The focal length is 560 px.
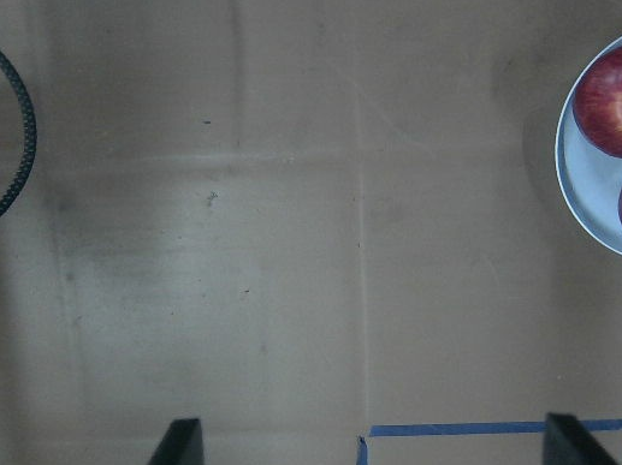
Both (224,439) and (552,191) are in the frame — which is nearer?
(552,191)

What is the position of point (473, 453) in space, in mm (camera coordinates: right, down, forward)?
(141, 192, 481)

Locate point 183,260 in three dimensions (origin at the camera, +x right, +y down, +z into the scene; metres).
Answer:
(-0.105, 0.023, 0.465)

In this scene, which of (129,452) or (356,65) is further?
(129,452)

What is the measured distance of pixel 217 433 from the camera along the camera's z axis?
490 mm

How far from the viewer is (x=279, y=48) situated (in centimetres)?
43.2

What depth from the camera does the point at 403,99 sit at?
17.06 inches

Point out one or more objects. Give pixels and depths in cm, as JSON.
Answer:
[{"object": "plate", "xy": [573, 174], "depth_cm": 42.3}]

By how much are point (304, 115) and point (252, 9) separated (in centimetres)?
9.0

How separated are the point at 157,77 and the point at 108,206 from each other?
0.111 m

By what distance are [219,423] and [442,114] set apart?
321 millimetres

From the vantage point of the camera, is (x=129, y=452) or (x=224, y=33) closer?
(x=224, y=33)

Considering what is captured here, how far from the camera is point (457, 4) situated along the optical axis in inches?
16.50

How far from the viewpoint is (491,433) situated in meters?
0.477

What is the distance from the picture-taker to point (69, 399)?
1.612 feet

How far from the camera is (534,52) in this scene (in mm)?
421

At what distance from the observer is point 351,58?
1.412ft

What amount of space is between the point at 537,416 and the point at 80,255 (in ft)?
1.342
